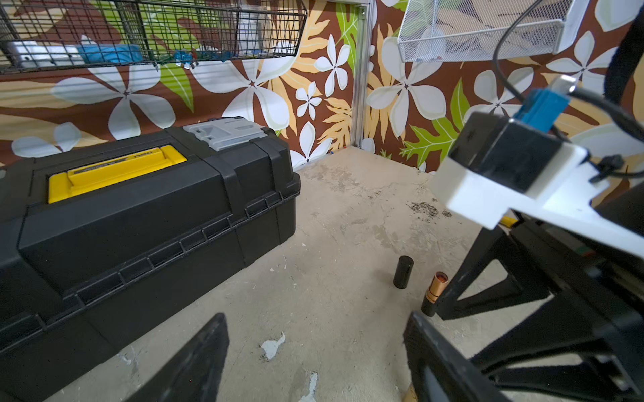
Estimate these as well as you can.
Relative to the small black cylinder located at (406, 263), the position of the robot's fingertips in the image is lower.
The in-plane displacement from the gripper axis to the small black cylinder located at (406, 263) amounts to 12.1 centimetres to the right and 13.3 centimetres down.
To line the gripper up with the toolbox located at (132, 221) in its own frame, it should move 18.8 centimetres to the left and 3.5 centimetres down.
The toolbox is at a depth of 22.7 centimetres.
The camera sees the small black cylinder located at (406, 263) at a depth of 31.7 centimetres.
